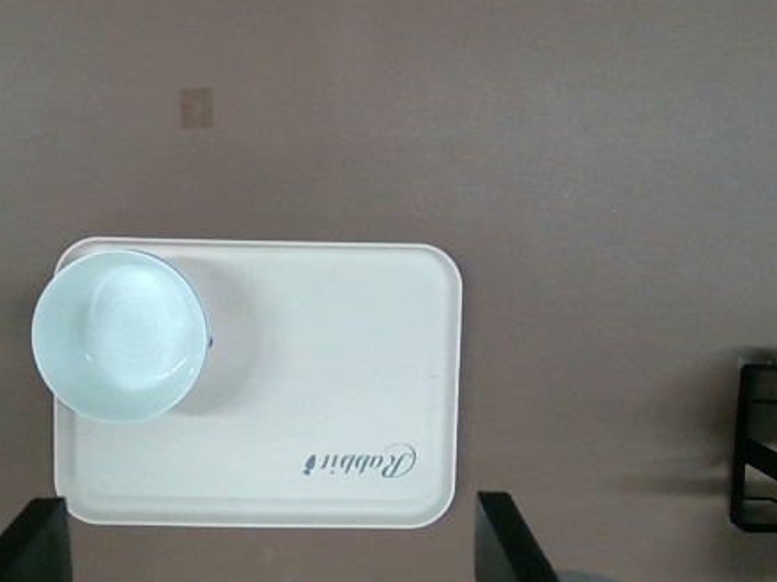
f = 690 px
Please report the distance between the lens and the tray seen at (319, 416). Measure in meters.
0.527 m

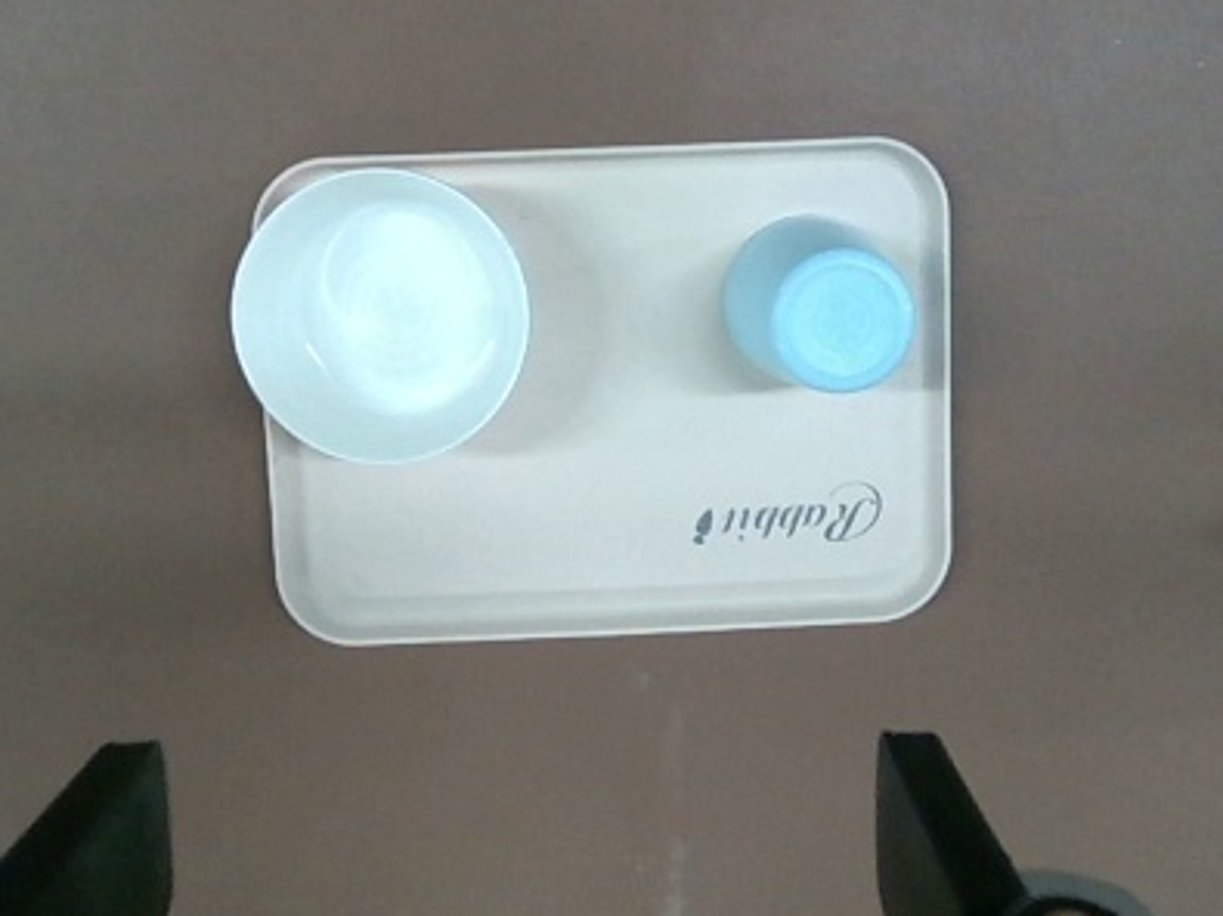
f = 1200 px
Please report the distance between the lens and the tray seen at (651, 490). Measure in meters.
0.546 m

